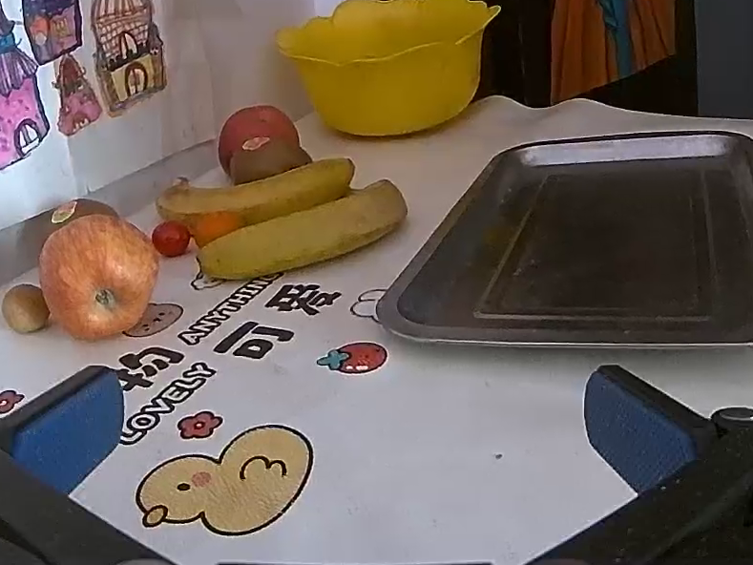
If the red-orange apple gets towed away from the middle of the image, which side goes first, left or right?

left

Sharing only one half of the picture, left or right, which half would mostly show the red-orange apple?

left

